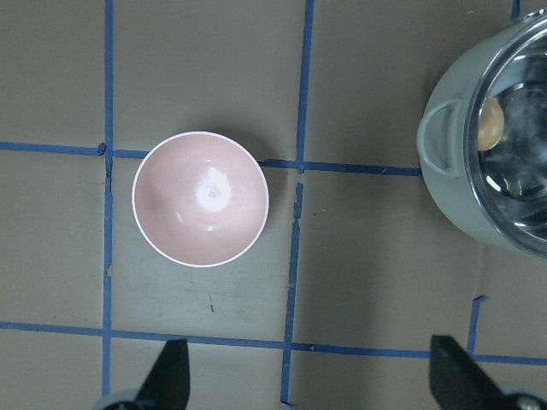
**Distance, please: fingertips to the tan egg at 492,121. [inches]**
Estimated at 14 in.

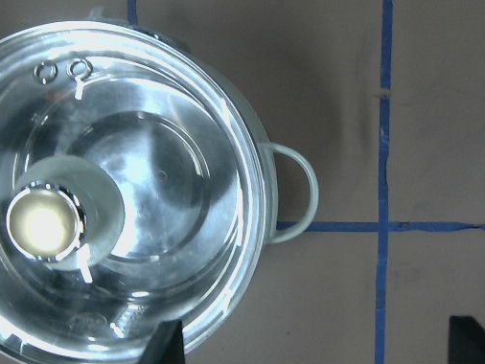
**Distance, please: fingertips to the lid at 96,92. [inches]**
Estimated at 12 in.

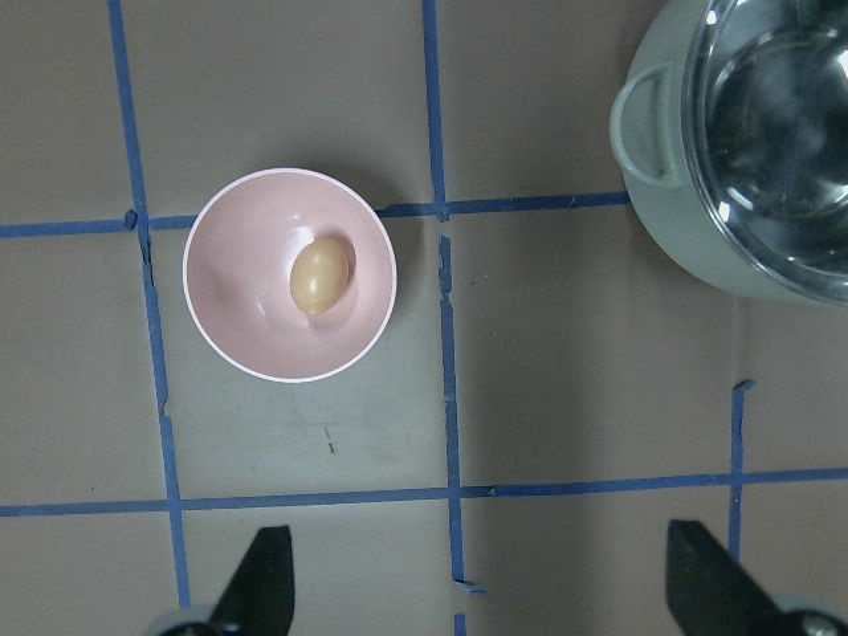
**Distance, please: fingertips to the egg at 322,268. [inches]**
Estimated at 13 in.

